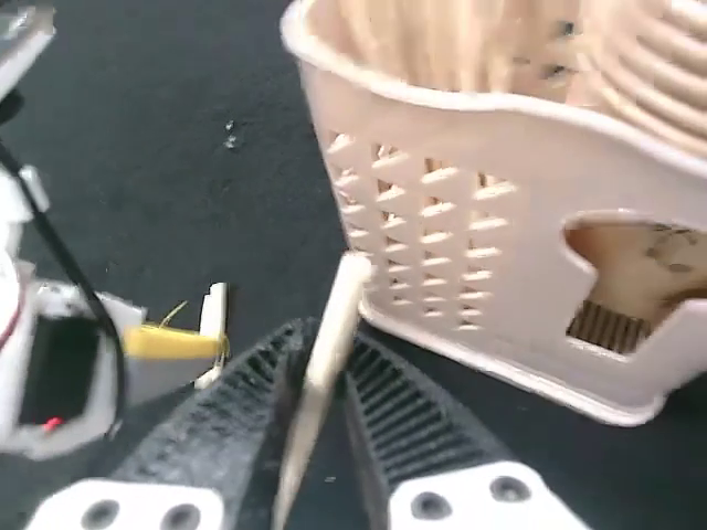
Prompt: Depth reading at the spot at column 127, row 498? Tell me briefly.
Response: The spot at column 127, row 498 lies at roughly 7.5 cm from the camera.

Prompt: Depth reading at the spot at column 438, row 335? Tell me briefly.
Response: The spot at column 438, row 335 lies at roughly 24.0 cm from the camera.

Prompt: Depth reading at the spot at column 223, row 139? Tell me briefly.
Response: The spot at column 223, row 139 lies at roughly 33.1 cm from the camera.

